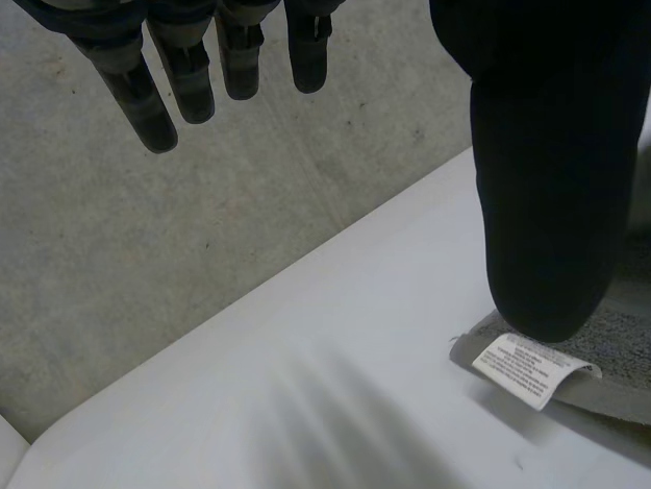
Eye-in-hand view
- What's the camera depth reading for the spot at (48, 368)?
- 22.8 inches
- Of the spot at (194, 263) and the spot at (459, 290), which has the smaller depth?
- The spot at (459, 290)
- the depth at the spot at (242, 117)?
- 25.0 inches
